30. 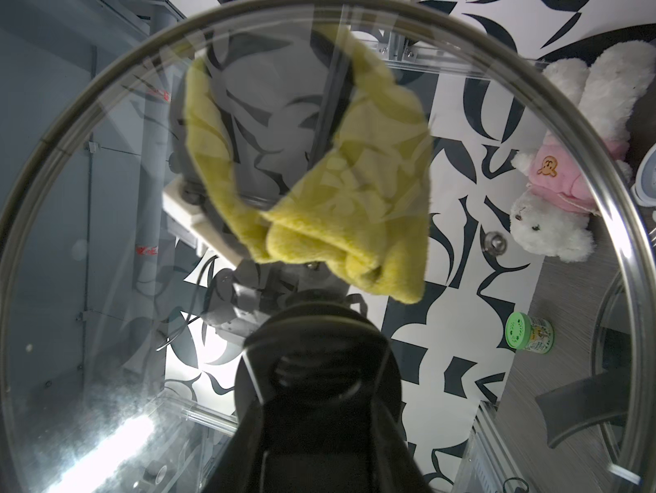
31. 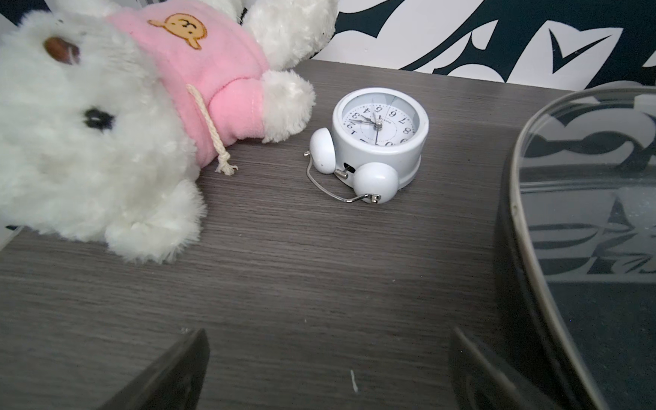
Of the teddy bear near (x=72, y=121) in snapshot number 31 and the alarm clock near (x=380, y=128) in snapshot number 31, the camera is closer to the teddy bear.
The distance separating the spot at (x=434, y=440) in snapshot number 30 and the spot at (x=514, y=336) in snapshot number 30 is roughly 389 millimetres.
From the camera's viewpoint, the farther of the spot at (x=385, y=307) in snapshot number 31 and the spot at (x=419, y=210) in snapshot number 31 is the spot at (x=419, y=210) in snapshot number 31.
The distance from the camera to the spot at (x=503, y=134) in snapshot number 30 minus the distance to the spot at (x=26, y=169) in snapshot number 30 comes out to 537 millimetres.
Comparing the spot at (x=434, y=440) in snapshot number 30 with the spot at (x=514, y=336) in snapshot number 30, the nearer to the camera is the spot at (x=514, y=336) in snapshot number 30.
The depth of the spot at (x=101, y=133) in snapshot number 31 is 134 millimetres.
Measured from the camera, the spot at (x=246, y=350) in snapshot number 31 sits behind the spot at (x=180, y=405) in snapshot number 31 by 63 millimetres.
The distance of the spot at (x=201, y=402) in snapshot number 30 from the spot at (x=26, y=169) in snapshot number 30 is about 937 millimetres.
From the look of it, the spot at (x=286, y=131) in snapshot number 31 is 208 millimetres from the camera.
